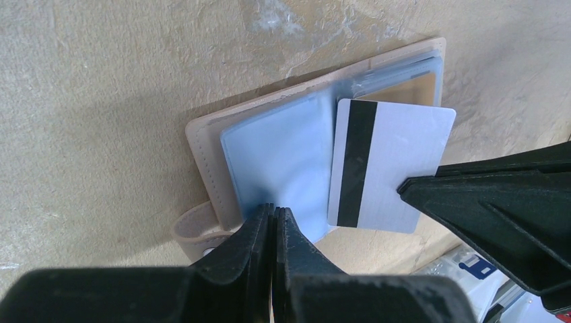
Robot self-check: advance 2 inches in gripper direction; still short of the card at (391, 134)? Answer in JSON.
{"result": false}
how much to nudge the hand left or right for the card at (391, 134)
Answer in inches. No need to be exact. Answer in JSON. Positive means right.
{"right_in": 2}
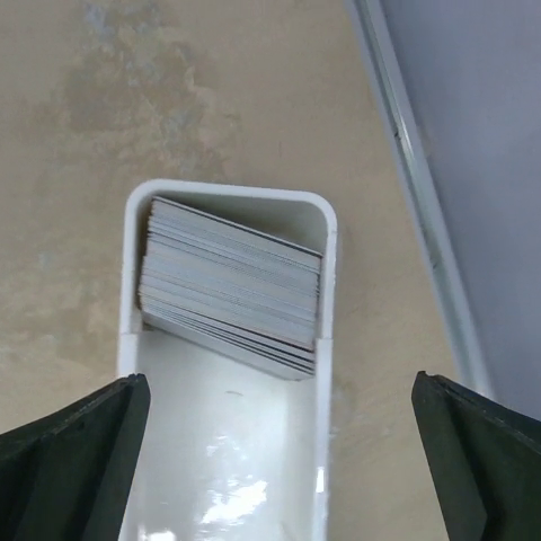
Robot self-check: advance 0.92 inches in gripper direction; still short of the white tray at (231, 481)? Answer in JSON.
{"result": true}
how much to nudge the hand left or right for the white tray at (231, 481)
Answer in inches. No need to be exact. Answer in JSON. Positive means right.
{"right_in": -1}
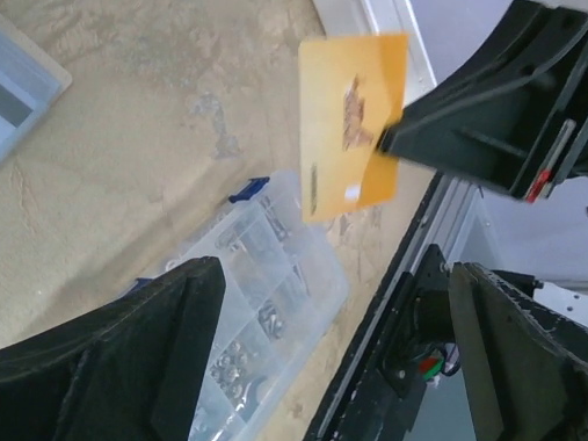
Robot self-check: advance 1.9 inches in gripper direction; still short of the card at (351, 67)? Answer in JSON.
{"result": true}
